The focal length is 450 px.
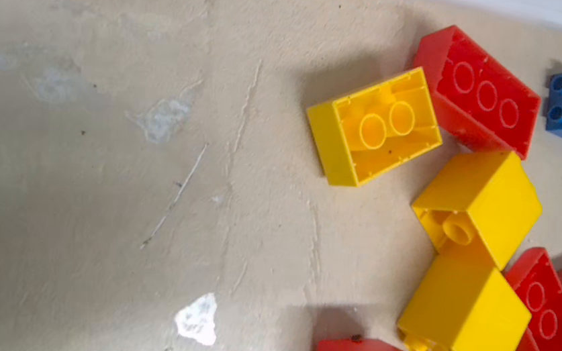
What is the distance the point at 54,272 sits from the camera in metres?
0.144

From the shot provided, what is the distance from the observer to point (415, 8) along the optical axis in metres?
0.218

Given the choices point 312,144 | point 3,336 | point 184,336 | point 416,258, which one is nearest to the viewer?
point 3,336

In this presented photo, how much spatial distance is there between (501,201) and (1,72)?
7.67 inches

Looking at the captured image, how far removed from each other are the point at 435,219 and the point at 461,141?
0.129 feet

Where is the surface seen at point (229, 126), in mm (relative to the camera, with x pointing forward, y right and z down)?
(173, -21, -18)

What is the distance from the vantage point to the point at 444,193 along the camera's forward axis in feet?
0.677

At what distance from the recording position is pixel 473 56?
206mm

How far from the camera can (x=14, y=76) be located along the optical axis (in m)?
0.139

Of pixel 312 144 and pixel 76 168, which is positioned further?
pixel 312 144

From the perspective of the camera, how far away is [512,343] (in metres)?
0.201

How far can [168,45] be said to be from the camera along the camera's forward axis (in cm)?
16.2

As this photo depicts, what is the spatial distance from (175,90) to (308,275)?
0.287 ft

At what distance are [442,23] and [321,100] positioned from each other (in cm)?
8.3

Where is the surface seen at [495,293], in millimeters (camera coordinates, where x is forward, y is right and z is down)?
(195, 89, 46)

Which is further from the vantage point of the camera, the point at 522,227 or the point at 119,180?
the point at 522,227

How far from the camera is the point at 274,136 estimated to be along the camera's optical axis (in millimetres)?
182

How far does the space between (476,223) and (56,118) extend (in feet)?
0.537

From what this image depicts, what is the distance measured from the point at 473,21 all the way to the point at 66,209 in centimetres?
21.1

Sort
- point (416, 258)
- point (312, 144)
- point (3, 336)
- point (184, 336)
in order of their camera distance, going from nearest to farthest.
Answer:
point (3, 336), point (184, 336), point (312, 144), point (416, 258)

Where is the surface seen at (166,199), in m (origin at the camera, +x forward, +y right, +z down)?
(0.161, -0.042, 0.008)

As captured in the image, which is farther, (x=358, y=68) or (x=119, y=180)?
(x=358, y=68)

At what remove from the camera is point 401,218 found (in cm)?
21.3
